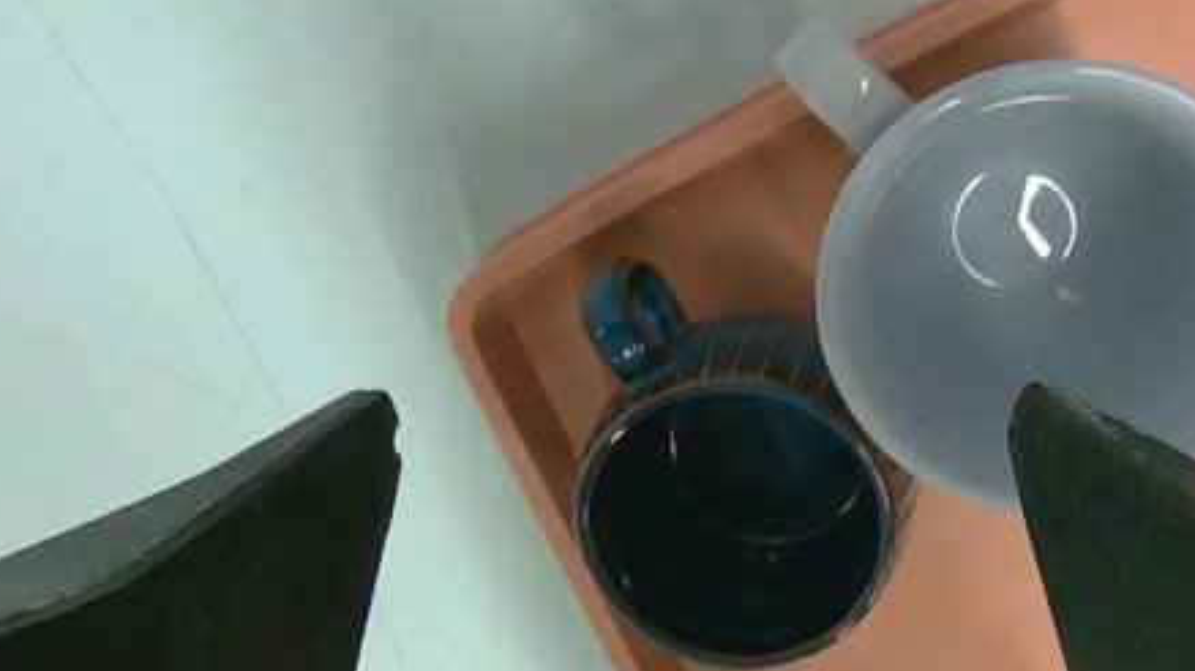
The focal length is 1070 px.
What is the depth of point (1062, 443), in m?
0.129
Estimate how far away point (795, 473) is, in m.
0.303
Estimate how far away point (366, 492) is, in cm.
13.6
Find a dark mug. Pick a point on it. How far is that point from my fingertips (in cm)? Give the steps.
Where the fingertips would meet: at (702, 405), depth ~ 14.9 cm
Dark mug: at (743, 511), depth ~ 30.8 cm
Ahead = object depth - fingertip depth = 30.8 - 14.9 = 15.9 cm
Right of the fingertips ~ 1.1 cm
Down from the fingertips ~ 4.8 cm
Distance = sqrt(ahead**2 + right**2 + down**2) = sqrt(15.9**2 + 1.1**2 + 4.8**2) = 16.6 cm
